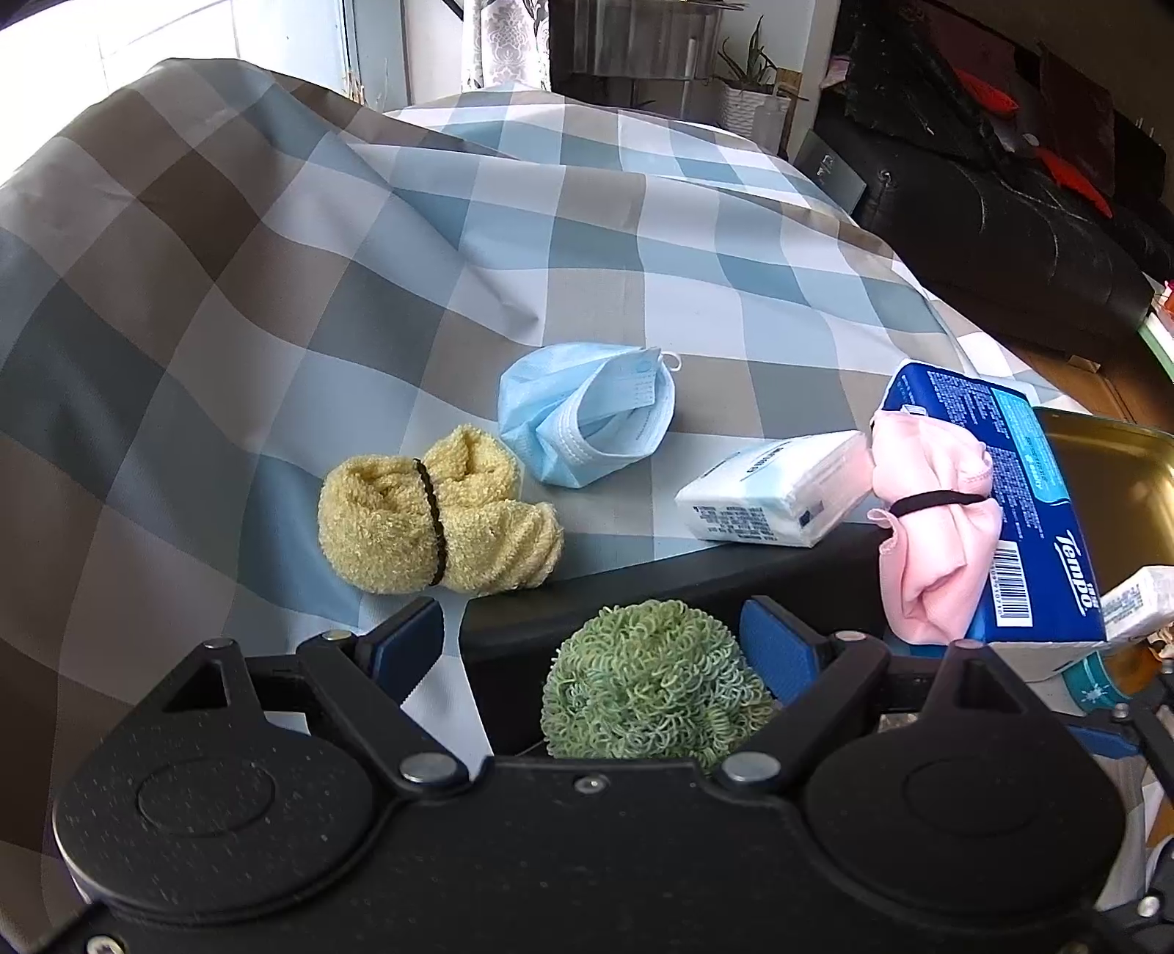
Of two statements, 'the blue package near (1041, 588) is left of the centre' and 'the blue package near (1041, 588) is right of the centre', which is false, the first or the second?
The first.
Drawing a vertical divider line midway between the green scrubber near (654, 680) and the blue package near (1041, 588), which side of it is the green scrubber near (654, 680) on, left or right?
Left.
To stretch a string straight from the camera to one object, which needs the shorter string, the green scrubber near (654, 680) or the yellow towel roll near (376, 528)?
The green scrubber.
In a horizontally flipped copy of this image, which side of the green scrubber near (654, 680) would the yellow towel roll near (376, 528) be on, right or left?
Right.
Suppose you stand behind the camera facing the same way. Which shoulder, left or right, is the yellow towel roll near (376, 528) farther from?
Right.
